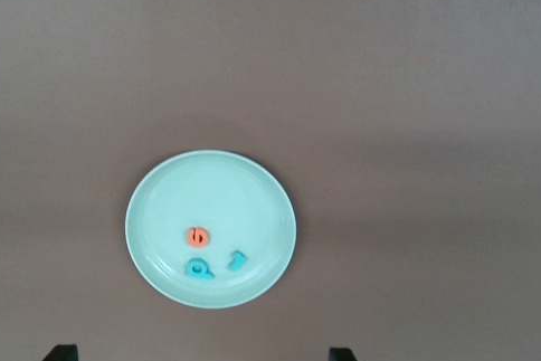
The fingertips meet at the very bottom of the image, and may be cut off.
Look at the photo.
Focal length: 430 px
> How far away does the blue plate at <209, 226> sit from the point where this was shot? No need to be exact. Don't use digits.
Twenty-one inches
